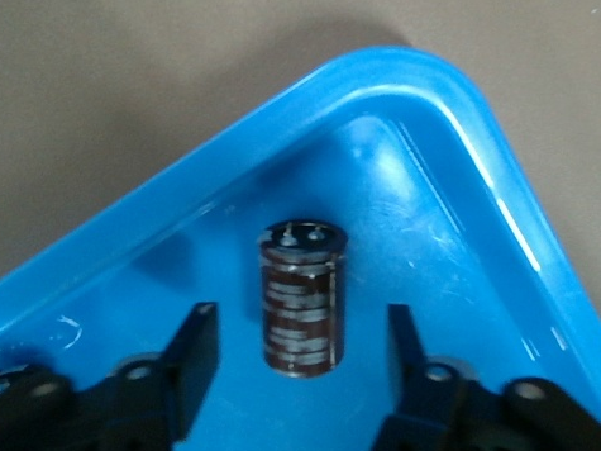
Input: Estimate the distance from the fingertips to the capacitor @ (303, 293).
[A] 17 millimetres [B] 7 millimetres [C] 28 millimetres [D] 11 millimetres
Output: C
